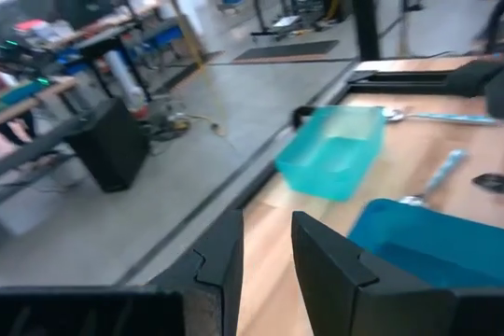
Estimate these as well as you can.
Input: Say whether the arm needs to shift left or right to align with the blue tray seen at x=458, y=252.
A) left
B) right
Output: B
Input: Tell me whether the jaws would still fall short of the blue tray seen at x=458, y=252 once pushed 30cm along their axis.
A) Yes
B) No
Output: B
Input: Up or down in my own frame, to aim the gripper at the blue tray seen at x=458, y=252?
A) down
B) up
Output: A
